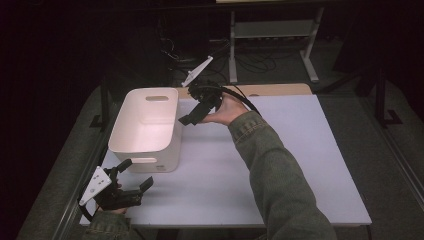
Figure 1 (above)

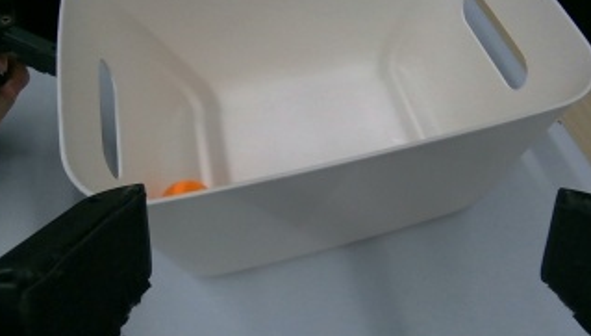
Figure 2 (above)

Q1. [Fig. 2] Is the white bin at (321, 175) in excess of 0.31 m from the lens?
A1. nope

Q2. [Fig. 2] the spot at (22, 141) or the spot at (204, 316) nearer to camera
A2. the spot at (204, 316)

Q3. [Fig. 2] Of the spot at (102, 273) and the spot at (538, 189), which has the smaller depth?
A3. the spot at (102, 273)

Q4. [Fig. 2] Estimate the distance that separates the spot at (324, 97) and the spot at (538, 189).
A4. roughly 0.197 m

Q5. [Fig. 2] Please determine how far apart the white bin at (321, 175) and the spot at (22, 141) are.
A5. roughly 0.304 m

